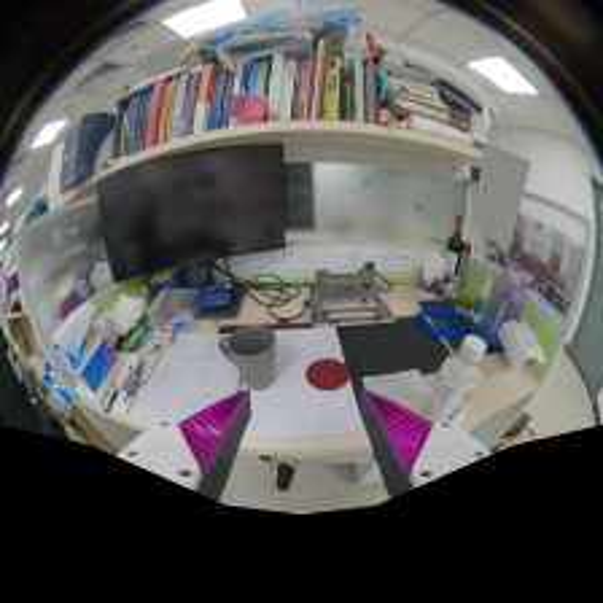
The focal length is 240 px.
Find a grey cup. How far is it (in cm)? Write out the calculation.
Location: (259, 340)
Endpoints: (242, 329), (269, 384)
Size in pixels = sqrt((269 - 242)^2 + (384 - 329)^2) = 61 px
Actual size ≈ 11.4 cm
Depth = focal length * actual size / size in pixels = 240 * 11.4 / 61 = 44.9 cm
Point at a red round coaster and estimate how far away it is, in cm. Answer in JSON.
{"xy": [327, 375], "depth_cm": 44.8}
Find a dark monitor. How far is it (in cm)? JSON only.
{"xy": [197, 205], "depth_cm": 55.2}
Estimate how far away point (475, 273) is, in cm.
58.3
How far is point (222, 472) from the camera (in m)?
0.078
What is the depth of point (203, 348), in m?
0.517
